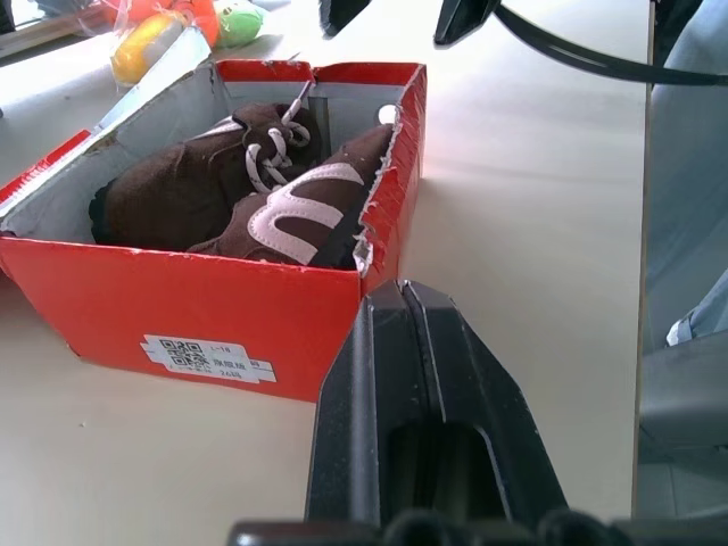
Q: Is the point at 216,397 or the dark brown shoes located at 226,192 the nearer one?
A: The point at 216,397.
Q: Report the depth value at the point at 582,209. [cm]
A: Approx. 26.6 cm.
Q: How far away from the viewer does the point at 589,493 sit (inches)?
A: Approx. 6.0 in.
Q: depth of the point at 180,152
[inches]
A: Approx. 8.4 in.
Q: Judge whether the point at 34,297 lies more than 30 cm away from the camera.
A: Nope.
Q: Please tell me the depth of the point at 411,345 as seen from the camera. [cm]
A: Approx. 6.8 cm.
